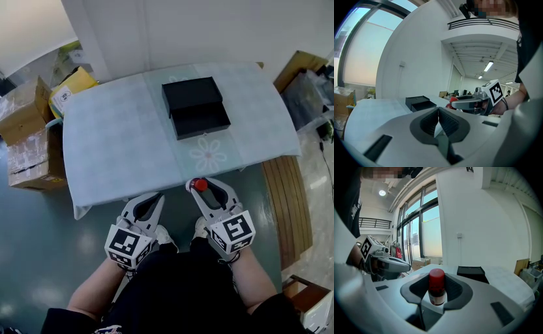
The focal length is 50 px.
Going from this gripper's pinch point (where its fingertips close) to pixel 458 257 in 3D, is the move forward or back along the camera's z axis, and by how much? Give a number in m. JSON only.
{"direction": "forward", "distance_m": 0.790}

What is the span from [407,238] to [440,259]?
6.090ft

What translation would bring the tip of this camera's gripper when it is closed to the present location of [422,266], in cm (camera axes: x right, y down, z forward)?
(-29.9, 26.8, 77.8)

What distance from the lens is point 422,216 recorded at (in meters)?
1.659

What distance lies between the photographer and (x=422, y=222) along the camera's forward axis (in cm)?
166.6

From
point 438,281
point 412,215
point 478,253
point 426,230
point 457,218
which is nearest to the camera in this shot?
point 438,281

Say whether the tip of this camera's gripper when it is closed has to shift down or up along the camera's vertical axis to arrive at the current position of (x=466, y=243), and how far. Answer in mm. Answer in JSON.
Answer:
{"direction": "up", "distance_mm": 166}

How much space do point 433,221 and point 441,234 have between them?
79.1 centimetres

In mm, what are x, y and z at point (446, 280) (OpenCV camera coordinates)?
(15, 59, 85)

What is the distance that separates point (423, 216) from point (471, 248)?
193.4 centimetres

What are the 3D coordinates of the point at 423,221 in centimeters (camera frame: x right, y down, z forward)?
(-56.2, -109.4, 167.8)

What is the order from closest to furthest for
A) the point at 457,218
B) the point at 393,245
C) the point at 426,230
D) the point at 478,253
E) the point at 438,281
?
1. the point at 438,281
2. the point at 478,253
3. the point at 457,218
4. the point at 426,230
5. the point at 393,245

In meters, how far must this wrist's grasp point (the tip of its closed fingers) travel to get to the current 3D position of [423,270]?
0.614

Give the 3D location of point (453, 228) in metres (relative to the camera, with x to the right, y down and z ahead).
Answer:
(0.307, -0.418, 0.886)

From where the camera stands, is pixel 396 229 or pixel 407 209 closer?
pixel 407 209

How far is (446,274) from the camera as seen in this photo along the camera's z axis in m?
0.090

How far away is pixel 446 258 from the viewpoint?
1.007 meters

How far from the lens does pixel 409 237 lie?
207.1 cm

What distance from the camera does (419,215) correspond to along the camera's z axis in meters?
1.617

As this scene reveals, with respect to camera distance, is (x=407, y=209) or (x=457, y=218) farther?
(x=407, y=209)

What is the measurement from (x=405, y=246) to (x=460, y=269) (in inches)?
108.83

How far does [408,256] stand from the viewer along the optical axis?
7.173ft

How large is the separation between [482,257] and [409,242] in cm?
255.9

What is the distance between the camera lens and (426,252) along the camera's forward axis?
173.0 cm

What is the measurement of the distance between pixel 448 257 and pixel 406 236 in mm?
2221

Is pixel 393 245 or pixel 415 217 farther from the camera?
pixel 393 245

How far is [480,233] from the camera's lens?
0.672 m
